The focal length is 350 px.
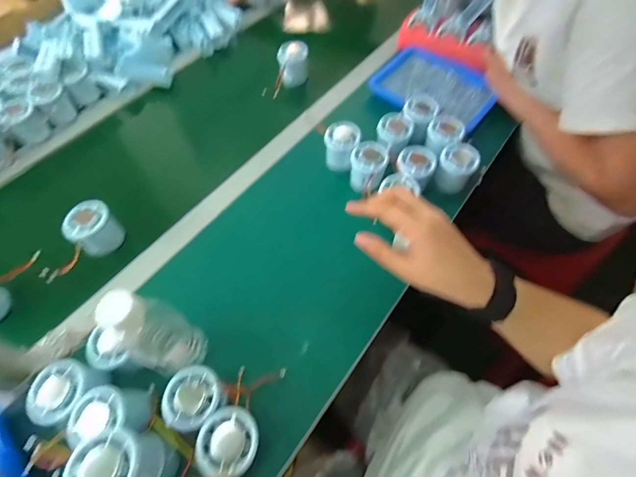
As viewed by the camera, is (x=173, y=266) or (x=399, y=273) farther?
(x=173, y=266)

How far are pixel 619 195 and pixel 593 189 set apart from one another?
0.114 feet

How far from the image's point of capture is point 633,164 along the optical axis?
1.651 ft

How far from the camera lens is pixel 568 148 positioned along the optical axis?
0.530 meters

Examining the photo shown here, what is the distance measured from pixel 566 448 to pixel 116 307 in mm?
363

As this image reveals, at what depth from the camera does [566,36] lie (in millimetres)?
450

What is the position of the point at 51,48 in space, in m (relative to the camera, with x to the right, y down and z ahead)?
(-0.500, -0.356, 0.651)

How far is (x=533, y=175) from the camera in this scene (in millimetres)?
677

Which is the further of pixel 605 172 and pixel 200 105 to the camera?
pixel 200 105

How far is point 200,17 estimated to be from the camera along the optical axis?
2.636 feet

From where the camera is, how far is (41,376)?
14.57 inches

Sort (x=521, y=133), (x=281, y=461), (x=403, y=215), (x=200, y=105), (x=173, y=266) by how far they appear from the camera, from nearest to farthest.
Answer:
1. (x=403, y=215)
2. (x=281, y=461)
3. (x=173, y=266)
4. (x=521, y=133)
5. (x=200, y=105)

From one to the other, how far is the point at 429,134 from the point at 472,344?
1.316ft

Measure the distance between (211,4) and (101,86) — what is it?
34.1 centimetres

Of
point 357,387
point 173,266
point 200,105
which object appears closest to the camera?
point 173,266

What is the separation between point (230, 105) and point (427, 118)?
583 mm

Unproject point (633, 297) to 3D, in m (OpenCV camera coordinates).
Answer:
(0.318, 0.059, 0.350)

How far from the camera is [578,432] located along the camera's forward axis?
0.253 meters

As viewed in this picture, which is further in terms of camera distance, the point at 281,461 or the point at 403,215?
the point at 281,461

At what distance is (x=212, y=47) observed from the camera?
2.542 feet

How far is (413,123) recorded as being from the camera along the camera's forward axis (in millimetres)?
566

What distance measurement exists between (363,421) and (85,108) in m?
0.782

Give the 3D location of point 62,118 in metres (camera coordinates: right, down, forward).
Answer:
(-0.477, -0.224, 0.648)
